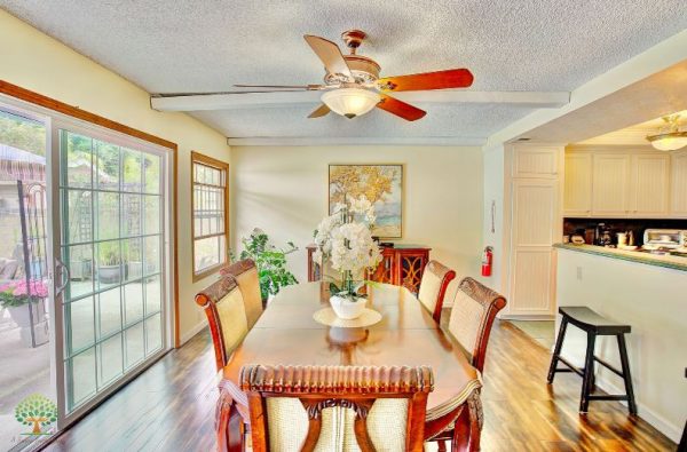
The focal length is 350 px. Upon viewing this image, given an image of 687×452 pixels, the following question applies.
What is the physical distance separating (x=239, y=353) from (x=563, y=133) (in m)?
3.83

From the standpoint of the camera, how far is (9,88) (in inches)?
69.3

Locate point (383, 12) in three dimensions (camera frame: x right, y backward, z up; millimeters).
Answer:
(196, -1732, 1062)

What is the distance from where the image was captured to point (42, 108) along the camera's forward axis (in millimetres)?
1975

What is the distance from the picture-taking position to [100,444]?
201cm

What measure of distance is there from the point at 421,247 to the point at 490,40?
9.26 ft

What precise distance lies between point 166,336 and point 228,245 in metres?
1.71

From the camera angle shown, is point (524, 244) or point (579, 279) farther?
point (524, 244)

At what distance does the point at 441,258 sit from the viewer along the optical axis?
4.89 meters

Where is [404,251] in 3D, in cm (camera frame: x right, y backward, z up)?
(76, -434, -31)

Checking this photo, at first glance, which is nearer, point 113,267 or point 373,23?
point 373,23

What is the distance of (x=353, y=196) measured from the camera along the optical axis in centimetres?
487

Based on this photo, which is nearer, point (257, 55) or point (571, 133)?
point (257, 55)

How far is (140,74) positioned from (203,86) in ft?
1.41

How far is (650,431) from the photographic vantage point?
217 centimetres

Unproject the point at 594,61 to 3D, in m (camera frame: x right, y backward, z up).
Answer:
(1.64, -2.27, 1.07)

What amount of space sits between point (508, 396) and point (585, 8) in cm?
248

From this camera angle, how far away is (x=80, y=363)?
2.33 m

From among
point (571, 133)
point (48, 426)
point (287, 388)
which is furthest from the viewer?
point (571, 133)

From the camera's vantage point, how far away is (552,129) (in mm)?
3537

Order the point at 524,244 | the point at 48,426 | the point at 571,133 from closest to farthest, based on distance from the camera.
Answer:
1. the point at 48,426
2. the point at 571,133
3. the point at 524,244

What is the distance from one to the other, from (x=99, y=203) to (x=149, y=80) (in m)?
1.00

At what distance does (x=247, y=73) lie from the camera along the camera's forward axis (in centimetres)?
251
